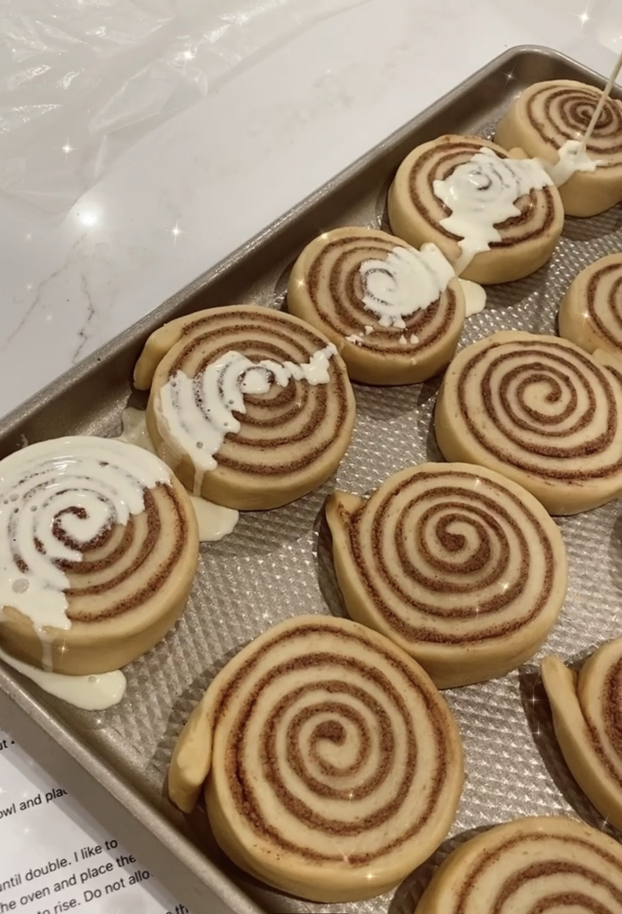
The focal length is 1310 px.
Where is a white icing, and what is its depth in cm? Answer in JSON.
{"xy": [224, 397], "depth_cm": 50.4}
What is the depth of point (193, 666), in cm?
47.0
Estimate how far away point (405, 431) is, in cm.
54.5
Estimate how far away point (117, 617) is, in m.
0.449
